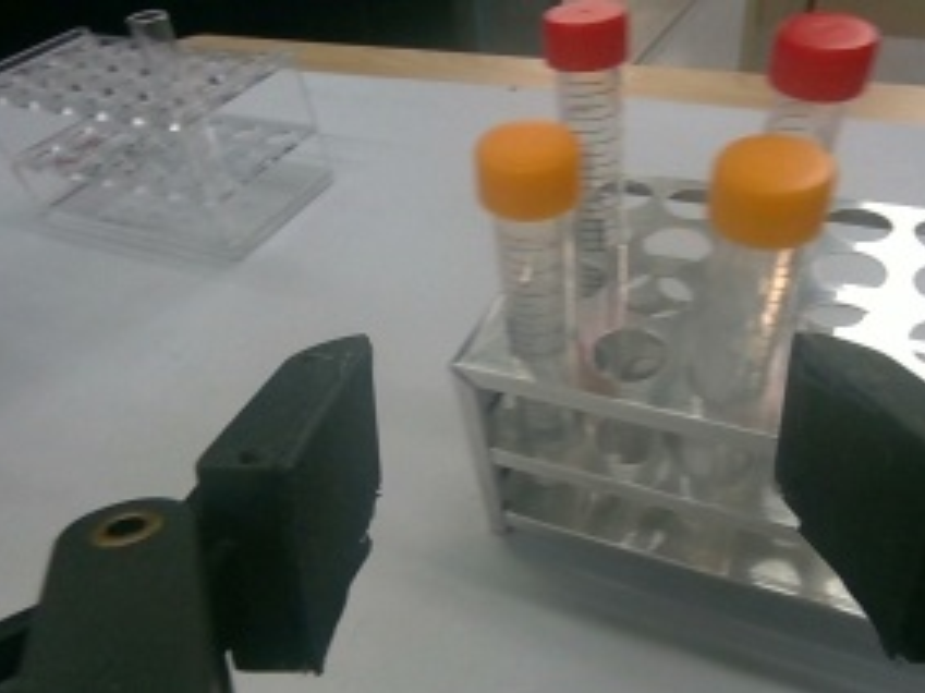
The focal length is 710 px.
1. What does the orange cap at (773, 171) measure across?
2.0 centimetres
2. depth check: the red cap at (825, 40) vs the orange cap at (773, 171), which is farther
the red cap
